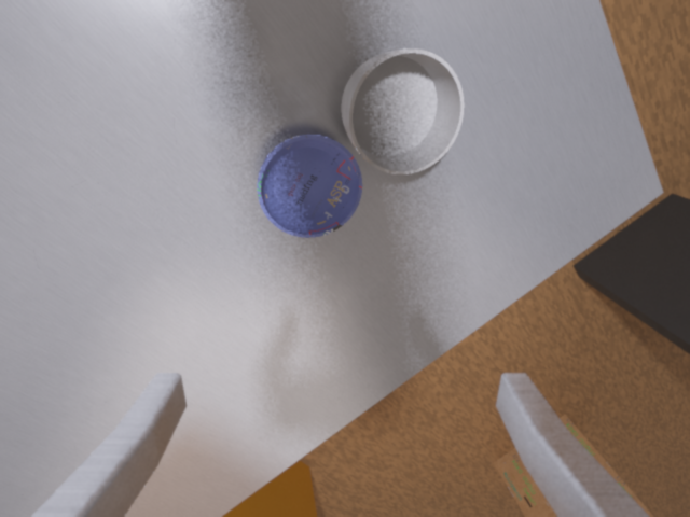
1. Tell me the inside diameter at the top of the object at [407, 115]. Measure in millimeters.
87 mm
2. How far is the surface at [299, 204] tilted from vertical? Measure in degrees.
90°
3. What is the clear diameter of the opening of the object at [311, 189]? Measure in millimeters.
83 mm
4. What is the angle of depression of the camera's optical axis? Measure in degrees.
61°
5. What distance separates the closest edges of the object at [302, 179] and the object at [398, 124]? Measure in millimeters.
5 mm
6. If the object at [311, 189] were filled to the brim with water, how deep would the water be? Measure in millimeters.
20 mm
